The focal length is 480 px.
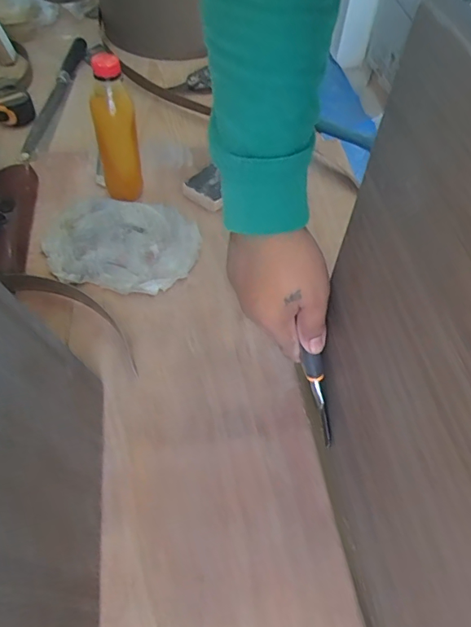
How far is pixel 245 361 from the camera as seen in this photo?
1.672ft

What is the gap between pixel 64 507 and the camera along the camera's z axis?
0.35 meters

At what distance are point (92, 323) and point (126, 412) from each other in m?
0.12

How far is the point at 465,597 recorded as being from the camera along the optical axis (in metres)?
0.24

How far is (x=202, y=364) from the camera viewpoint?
506 millimetres

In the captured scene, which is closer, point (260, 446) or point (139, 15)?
point (260, 446)

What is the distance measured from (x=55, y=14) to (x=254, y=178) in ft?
2.74

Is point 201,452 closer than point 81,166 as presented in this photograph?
Yes

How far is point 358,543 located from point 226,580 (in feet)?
0.36

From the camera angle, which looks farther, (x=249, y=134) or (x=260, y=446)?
(x=260, y=446)

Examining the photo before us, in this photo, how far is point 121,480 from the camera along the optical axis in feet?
1.41

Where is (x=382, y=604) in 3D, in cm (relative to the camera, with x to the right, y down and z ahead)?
(10.6, 21.0, 34.7)

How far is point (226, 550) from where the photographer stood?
0.40m

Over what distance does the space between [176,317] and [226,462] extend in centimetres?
17.6

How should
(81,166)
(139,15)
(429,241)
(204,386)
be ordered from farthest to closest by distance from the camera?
(139,15) > (81,166) > (204,386) > (429,241)

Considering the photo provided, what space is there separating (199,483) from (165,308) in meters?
0.20

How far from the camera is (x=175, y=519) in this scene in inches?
16.07

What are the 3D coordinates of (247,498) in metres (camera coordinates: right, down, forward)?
(0.010, 0.162, 0.419)

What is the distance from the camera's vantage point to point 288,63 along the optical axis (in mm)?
311

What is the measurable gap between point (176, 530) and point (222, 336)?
0.20 meters

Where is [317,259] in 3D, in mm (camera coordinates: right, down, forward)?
(63, -42, 370)

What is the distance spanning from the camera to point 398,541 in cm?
30.7

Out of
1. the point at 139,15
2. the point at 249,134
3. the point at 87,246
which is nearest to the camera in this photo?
the point at 249,134
